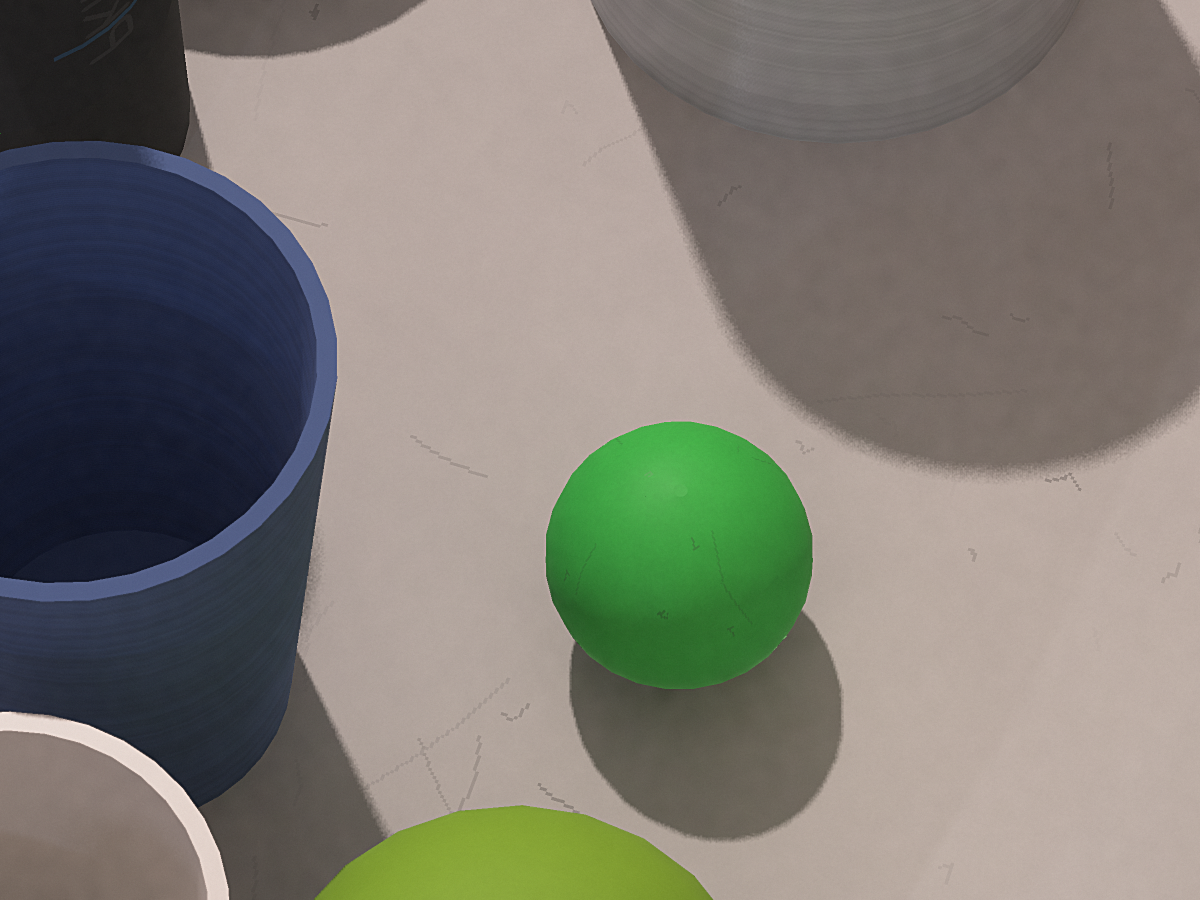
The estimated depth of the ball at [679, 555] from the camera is eighty-four centimetres.
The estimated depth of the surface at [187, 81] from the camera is ninety-three centimetres.
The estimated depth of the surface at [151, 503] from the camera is eighty-eight centimetres.
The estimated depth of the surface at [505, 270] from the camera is ninety-one centimetres.
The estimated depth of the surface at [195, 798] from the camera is eighty-six centimetres.
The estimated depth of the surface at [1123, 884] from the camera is eighty-six centimetres.
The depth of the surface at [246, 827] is eighty-six centimetres.
